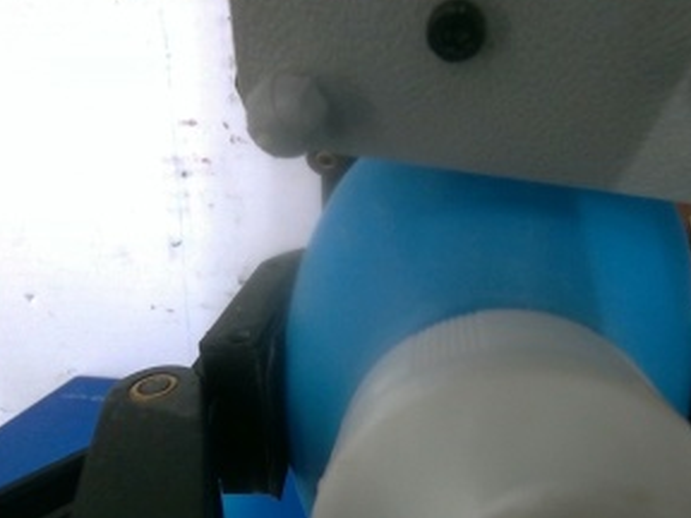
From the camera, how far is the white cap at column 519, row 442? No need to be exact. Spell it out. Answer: five centimetres
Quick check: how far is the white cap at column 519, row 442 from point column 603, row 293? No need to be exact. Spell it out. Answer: three centimetres
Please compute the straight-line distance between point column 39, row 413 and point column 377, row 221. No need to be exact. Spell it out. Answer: thirty-six centimetres
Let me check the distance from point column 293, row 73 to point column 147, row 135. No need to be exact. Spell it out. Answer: thirty-one centimetres
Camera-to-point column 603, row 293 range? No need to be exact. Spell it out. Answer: seven centimetres
